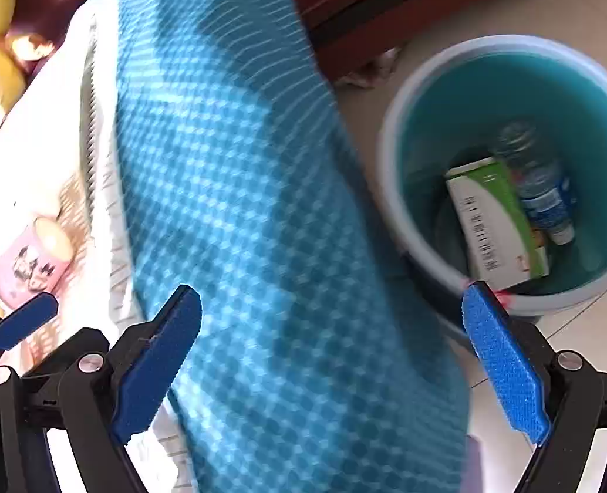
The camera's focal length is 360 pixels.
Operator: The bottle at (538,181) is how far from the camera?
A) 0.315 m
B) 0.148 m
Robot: A
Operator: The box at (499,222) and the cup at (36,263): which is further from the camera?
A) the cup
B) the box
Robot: B
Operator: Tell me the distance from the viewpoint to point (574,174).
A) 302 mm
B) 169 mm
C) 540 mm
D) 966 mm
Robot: A
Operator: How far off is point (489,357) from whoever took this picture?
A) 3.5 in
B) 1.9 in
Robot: A
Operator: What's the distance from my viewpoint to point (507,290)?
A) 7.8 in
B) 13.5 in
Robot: B
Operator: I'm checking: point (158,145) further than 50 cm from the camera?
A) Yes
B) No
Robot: B
